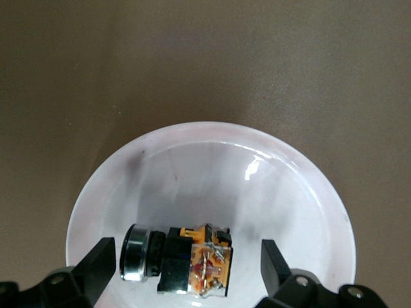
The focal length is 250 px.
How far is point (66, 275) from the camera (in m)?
0.110
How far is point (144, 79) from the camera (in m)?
0.162
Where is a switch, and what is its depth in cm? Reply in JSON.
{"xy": [193, 260], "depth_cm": 14.7}
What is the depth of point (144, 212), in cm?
17.1
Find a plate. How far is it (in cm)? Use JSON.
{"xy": [212, 174], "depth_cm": 16.4}
